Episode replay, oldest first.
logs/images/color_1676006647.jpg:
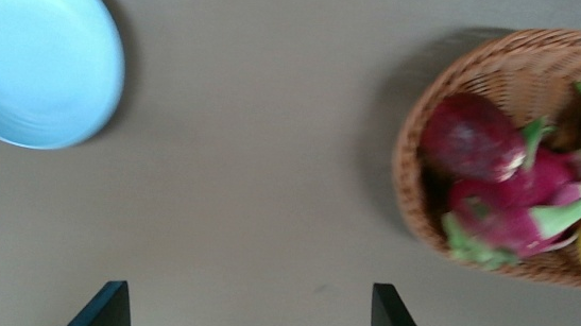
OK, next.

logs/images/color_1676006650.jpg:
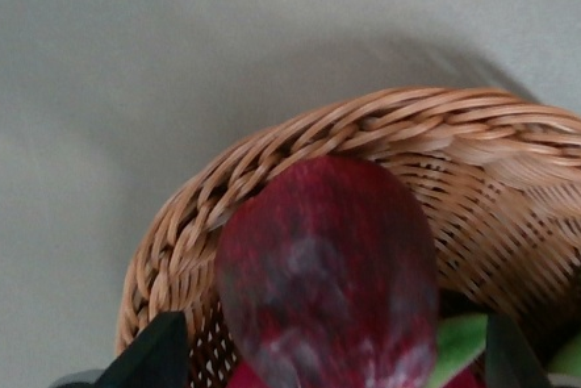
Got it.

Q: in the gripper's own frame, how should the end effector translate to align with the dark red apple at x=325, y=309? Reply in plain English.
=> The offset is 0.001 meters left and 0.020 meters up.
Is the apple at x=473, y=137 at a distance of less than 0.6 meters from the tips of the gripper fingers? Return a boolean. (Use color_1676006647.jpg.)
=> true
